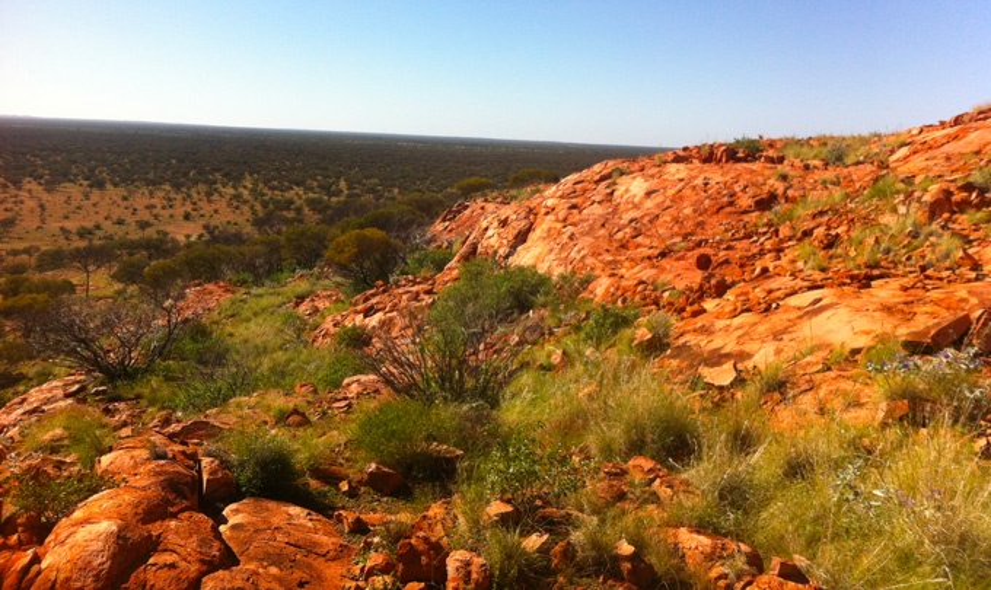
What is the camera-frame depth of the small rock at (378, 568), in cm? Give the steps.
Edges: (361, 568), (395, 568)
Physical span across the line of sight ≈ 15.7 cm
Span in pixels = 395 − 361 = 34 px
Focal length ≈ 480 px
Distance = focal length × physical span / span in pixels = 480 × 15.7 / 34 = 221.6 cm
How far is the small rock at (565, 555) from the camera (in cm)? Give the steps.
Edges: (563, 540), (563, 571)
Physical span across the line of sight ≈ 15.1 cm
Span in pixels = 571 − 540 = 31 px
Distance = focal length × physical span / span in pixels = 480 × 15.1 / 31 = 233.8 cm
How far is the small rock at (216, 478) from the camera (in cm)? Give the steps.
Edges: (215, 457), (215, 500)
Physical span across the line of sight ≈ 25.4 cm
Span in pixels = 500 − 457 = 43 px
Distance = focal length × physical span / span in pixels = 480 × 25.4 / 43 = 283.5 cm
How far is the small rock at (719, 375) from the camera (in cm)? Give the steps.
Edges: (700, 377), (738, 370)
Physical span across the line of sight ≈ 34.2 cm
Span in pixels = √((738 − 700)² + (377 − 370)²) = 39 px
Distance = focal length × physical span / span in pixels = 480 × 34.2 / 39 = 420.9 cm
